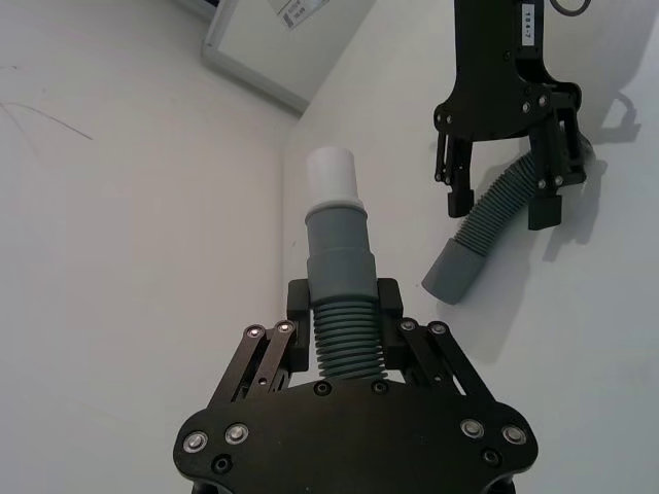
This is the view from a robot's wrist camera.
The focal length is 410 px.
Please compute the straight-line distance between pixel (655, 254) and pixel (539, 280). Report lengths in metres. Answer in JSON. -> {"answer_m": 0.071}
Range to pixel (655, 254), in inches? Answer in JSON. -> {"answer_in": 8.7}
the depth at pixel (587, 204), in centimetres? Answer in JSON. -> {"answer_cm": 27.0}
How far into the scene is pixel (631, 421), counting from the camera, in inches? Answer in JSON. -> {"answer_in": 7.9}
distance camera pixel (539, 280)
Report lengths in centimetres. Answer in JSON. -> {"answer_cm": 28.1}
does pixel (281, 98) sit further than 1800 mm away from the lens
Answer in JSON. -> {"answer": false}
